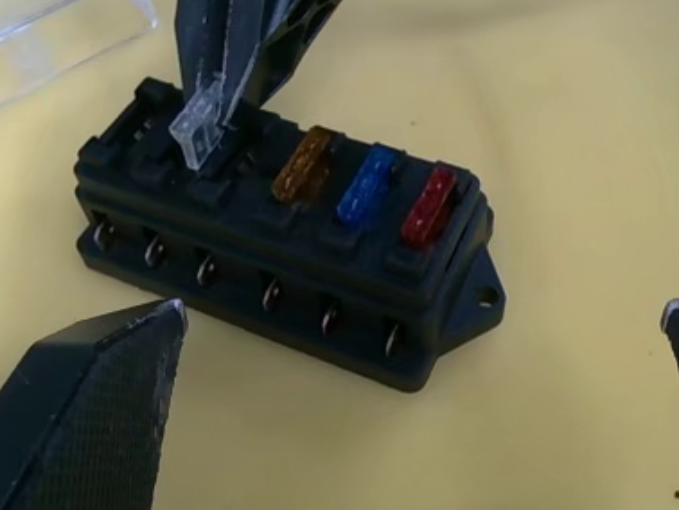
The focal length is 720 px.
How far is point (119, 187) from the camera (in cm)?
16.2
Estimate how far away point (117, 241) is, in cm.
17.8
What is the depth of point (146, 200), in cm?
16.0
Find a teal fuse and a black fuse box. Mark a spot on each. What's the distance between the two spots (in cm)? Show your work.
Teal fuse: pixel (365, 193), depth ≈ 15.2 cm
Black fuse box: pixel (372, 304), depth ≈ 15.1 cm
Offset across the image ≈ 2.3 cm
Depth offset = 15.2 − 15.1 = 0.1 cm
Straight-line distance = √(offset across the image² + depth offset²) = √(2.3² + 0.1²) = 2.3 cm
